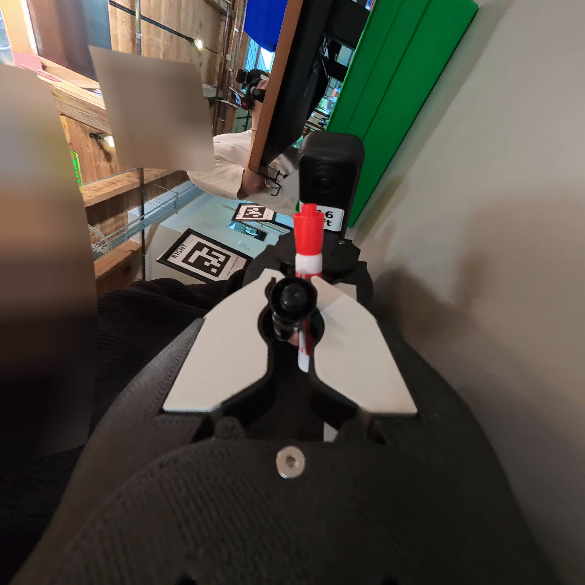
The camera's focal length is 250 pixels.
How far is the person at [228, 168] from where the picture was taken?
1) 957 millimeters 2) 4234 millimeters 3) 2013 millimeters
1
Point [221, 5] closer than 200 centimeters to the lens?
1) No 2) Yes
1
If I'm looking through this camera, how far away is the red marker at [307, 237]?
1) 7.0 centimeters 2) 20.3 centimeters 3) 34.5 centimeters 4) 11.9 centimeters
4
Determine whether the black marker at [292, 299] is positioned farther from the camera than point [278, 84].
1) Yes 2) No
2
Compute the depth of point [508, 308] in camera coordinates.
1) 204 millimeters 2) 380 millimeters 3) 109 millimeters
3
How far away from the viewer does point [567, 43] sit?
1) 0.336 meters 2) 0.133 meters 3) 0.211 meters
2
